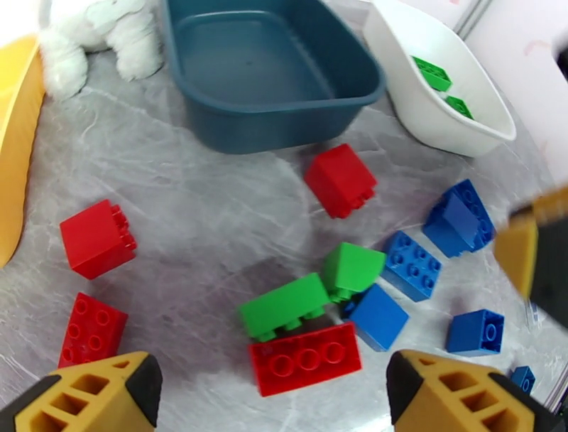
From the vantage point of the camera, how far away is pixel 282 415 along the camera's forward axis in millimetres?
161

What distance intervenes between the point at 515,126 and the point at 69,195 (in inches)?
25.06

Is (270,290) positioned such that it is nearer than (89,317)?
No

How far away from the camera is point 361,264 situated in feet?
0.58

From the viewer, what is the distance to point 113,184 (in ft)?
0.65

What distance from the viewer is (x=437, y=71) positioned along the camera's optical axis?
1.017ft

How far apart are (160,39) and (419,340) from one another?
34.6 cm

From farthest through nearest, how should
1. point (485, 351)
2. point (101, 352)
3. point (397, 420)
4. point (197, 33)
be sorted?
point (197, 33) > point (485, 351) > point (101, 352) > point (397, 420)

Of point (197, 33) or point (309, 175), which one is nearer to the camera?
point (309, 175)

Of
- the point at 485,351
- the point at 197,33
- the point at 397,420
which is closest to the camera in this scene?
the point at 397,420

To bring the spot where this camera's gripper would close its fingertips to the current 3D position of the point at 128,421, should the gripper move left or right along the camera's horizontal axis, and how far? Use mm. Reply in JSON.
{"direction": "left", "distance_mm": 44}

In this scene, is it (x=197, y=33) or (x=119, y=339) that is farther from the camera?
(x=197, y=33)

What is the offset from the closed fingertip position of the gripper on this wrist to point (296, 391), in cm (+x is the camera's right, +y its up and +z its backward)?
(1.1, -6.0, -7.9)

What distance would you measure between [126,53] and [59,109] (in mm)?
84

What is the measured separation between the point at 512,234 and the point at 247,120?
0.525 ft

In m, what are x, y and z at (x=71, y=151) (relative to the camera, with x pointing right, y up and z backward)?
(-0.170, 0.059, -0.199)

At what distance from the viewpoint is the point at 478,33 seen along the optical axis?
0.44 meters

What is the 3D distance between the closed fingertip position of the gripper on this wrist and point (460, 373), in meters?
0.06

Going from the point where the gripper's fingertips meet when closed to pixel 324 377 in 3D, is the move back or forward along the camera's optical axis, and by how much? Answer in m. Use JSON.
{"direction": "forward", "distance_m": 0.066}

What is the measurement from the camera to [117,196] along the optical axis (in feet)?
0.64

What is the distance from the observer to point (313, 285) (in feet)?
0.54

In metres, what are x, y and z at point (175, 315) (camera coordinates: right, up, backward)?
(-0.062, -0.058, -0.173)

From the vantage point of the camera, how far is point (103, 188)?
19.4 centimetres

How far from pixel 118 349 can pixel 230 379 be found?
0.243 ft

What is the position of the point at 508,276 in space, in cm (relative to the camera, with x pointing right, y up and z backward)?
(11.4, -2.7, -10.9)

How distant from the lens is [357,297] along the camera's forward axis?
7.51 inches

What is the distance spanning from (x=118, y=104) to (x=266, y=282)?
200 millimetres
